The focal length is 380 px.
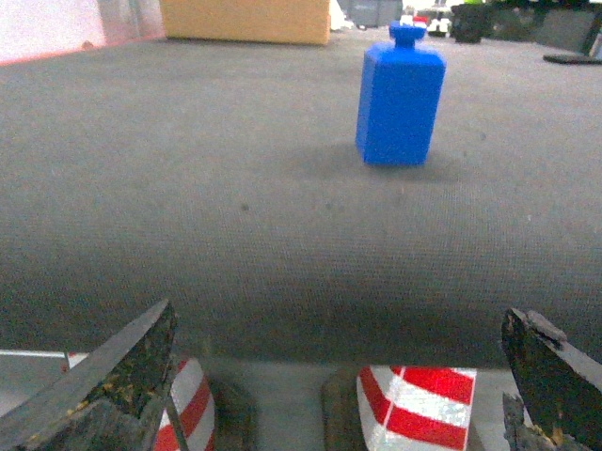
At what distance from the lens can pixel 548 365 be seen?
82 mm

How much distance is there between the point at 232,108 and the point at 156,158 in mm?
153

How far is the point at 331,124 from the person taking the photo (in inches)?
13.92

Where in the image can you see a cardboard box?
(246, 21)

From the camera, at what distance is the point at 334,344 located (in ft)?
0.640

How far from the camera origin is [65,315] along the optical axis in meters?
0.192

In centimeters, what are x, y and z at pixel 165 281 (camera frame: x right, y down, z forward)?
(-7.1, 2.3, 18.8)

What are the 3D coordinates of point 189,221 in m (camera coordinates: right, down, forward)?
(-0.064, -0.007, 0.202)

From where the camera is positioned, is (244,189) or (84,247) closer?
(84,247)

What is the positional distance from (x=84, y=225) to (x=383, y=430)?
72.8 cm

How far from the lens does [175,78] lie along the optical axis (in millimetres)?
538

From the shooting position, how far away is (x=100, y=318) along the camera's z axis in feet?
0.631

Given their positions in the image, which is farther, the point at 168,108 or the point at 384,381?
the point at 384,381

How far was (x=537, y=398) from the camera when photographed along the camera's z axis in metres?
0.085

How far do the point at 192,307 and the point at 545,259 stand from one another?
0.176 meters

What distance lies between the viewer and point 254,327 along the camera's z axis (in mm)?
192

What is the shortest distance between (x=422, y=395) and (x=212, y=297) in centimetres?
63.6

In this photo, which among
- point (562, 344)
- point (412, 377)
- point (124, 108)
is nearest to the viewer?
point (562, 344)
